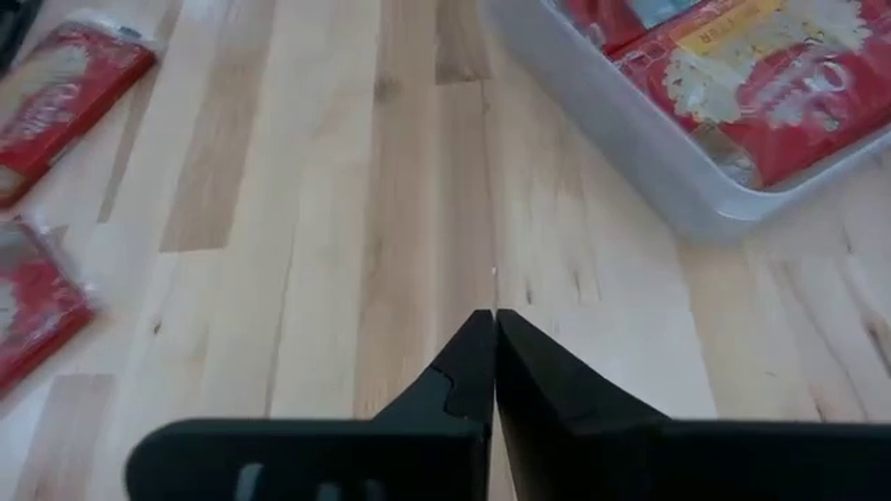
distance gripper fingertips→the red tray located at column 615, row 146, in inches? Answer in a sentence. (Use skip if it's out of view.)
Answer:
skip
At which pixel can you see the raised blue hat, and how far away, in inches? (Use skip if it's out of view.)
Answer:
skip
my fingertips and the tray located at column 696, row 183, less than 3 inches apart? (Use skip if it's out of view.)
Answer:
no
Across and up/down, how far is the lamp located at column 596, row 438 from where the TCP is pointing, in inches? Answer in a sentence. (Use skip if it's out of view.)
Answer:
skip
